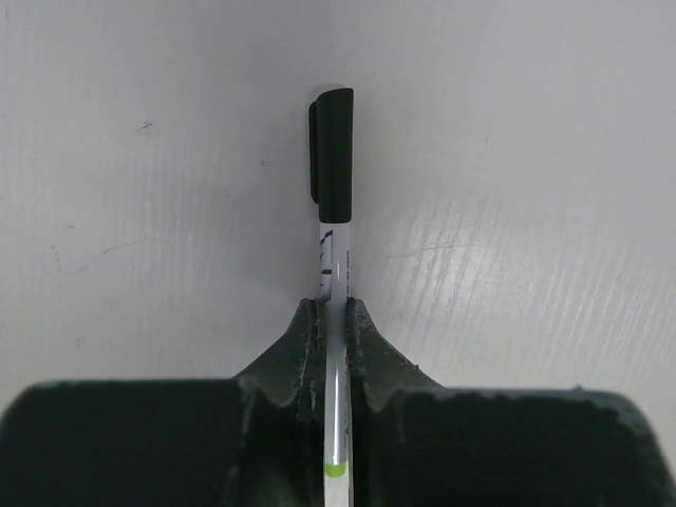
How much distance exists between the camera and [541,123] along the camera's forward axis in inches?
5.42

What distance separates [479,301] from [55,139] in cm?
15.6

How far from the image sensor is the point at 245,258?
0.15m

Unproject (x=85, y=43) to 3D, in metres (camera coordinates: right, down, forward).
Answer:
(-0.080, -0.068, 0.129)

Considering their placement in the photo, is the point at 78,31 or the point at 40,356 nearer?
the point at 78,31

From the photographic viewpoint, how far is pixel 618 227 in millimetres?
146

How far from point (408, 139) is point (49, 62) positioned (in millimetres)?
118

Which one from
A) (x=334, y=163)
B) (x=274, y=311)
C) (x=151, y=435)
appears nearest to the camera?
(x=151, y=435)

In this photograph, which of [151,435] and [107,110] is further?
[107,110]

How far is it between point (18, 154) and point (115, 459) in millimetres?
148

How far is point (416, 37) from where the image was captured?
131 mm

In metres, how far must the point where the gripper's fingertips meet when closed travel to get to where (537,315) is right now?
0.07

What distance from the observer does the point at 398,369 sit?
83 mm

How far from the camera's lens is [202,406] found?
0.107 feet

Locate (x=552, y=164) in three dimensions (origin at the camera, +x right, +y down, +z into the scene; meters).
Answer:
(0.073, -0.032, 0.141)

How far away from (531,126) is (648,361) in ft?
0.34

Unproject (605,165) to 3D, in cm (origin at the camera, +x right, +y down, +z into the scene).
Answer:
(9.2, -3.2, 14.1)

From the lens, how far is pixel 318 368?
0.08 m

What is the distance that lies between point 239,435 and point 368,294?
120 mm

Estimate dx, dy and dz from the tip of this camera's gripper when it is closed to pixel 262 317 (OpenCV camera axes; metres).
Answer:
(-0.028, 0.004, 0.001)

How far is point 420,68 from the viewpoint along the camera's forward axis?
13.3cm

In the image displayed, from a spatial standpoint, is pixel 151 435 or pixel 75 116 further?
pixel 75 116

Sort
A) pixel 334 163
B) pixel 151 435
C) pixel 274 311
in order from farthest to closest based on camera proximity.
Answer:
pixel 274 311, pixel 334 163, pixel 151 435

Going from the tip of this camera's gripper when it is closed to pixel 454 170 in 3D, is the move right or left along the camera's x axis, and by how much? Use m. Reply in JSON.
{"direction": "right", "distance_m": 0.039}

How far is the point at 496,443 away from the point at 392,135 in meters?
0.12

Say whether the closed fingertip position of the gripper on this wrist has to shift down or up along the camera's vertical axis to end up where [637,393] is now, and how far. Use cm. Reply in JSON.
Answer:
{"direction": "down", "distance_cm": 3.6}

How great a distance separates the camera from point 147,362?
0.15 m
